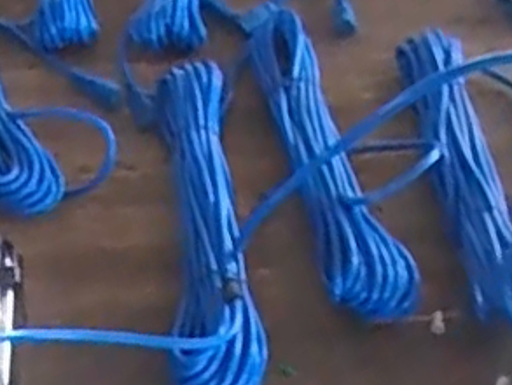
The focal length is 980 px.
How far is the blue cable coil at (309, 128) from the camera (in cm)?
86.2
